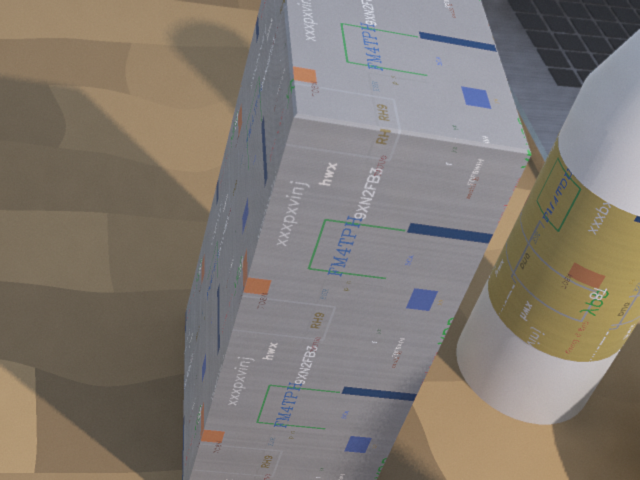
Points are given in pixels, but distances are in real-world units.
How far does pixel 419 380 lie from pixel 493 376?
0.111m

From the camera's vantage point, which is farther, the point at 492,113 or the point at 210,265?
the point at 210,265

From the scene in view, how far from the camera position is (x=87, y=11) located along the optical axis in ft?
1.976

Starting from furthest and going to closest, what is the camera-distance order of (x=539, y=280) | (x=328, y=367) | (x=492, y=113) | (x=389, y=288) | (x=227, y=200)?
(x=539, y=280), (x=227, y=200), (x=328, y=367), (x=389, y=288), (x=492, y=113)

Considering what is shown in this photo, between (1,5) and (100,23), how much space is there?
51mm

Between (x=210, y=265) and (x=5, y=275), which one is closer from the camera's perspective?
(x=210, y=265)

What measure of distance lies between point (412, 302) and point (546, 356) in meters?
0.128

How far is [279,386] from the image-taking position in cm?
35.2

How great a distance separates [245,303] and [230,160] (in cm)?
7.6

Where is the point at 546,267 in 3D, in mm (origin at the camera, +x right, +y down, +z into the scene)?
(84, 10, 418)

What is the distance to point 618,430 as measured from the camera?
0.474 meters

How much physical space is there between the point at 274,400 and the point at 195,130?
0.739 ft

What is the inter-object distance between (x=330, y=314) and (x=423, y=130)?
0.228 feet

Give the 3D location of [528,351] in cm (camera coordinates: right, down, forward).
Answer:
(8.1, 4.4, 44.1)

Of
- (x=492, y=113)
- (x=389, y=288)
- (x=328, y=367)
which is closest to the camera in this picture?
(x=492, y=113)

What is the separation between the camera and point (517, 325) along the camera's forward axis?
0.439 meters

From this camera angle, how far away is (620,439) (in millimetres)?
470

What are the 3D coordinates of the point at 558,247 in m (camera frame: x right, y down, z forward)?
(0.087, 0.003, 0.411)

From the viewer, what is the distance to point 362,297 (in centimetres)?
32.7

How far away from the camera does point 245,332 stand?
1.095 feet

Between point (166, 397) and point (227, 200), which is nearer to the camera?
point (227, 200)

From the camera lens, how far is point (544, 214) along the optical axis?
41.4 cm

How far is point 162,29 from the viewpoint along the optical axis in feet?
1.992
